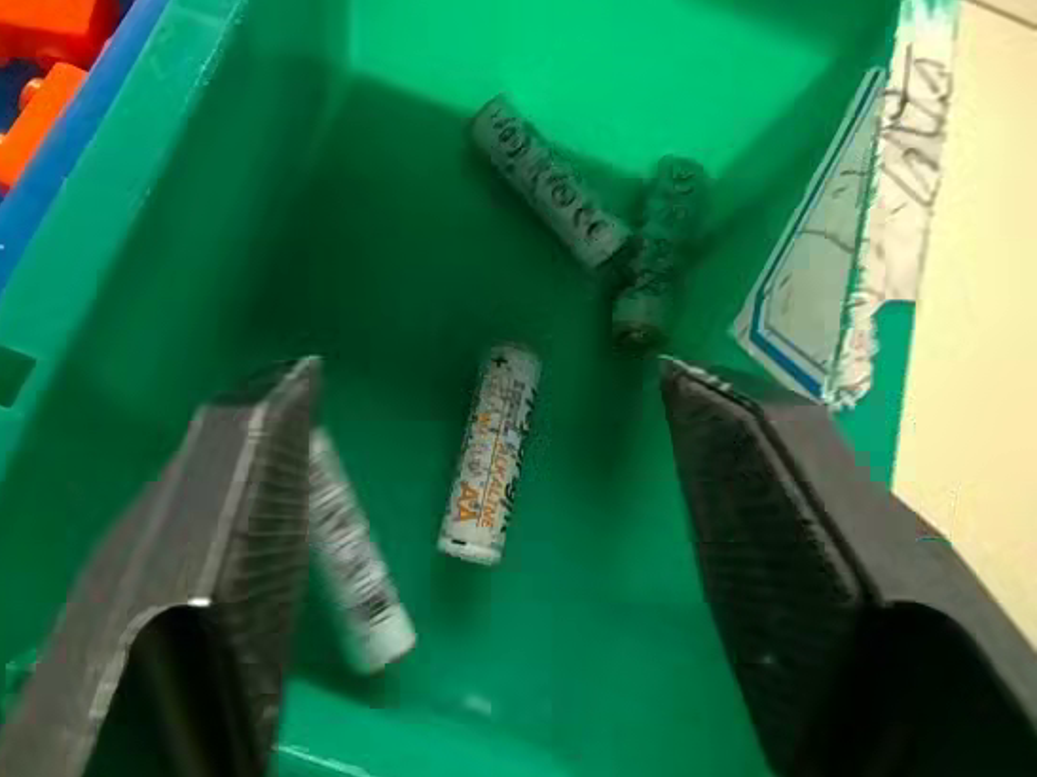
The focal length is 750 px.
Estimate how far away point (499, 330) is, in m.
0.18
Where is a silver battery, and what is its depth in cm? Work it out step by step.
Location: (541, 177)
Edge pixels: (480, 112), (614, 255)
Size in pixels = √((614 − 480)² + (255 − 112)²) = 196 px
True size ≈ 5.0 cm
Distance = focal length × true size / size in pixels = 750 × 5.0 / 196 = 19.1 cm
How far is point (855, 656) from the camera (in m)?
0.06
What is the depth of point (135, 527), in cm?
6.6
